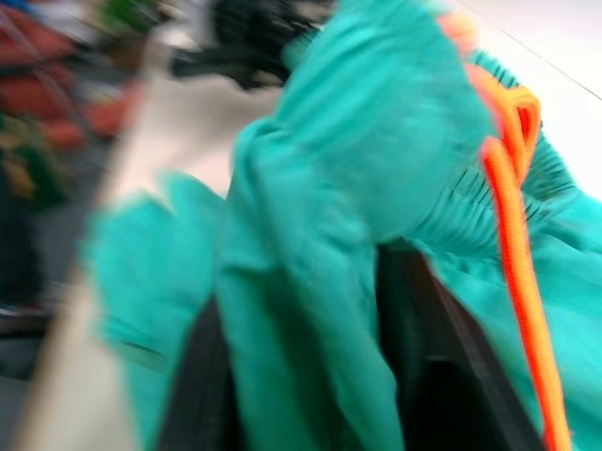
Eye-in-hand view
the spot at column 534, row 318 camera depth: 0.078 meters
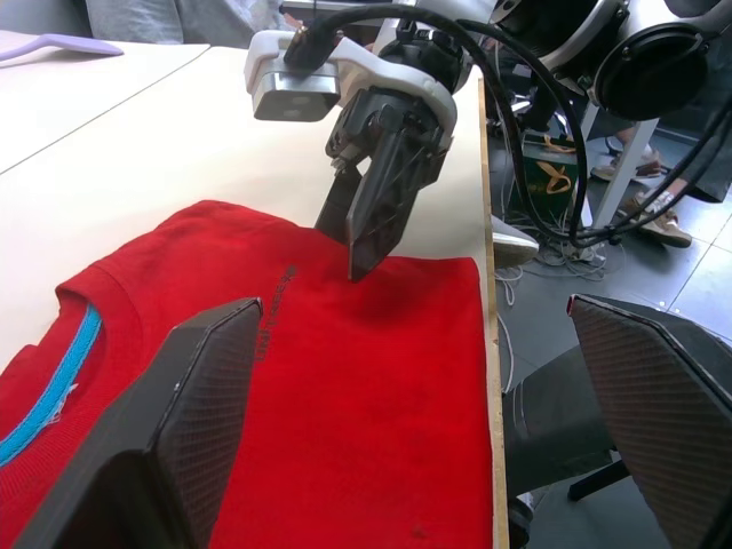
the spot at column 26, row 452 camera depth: 0.179 meters
